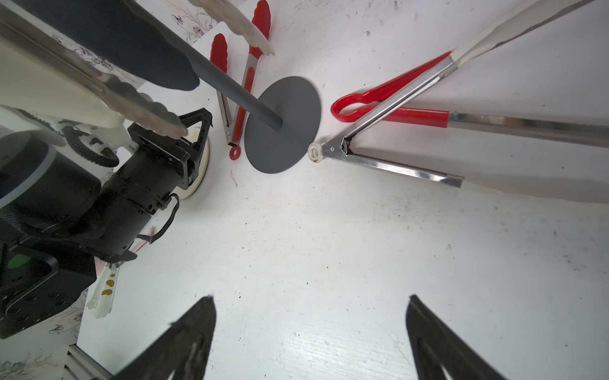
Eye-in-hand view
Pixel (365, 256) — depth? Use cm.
Depth: 21.8 centimeters.

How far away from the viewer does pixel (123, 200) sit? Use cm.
Pixel (123, 200) sits about 23.1 centimeters away.

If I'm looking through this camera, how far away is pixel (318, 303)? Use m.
Roughly 0.235 meters from the viewpoint.

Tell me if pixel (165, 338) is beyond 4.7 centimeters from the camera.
Yes.

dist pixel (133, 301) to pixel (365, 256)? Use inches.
Roughly 19.9 inches.

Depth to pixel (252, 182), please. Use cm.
I'd estimate 32.5 centimeters.

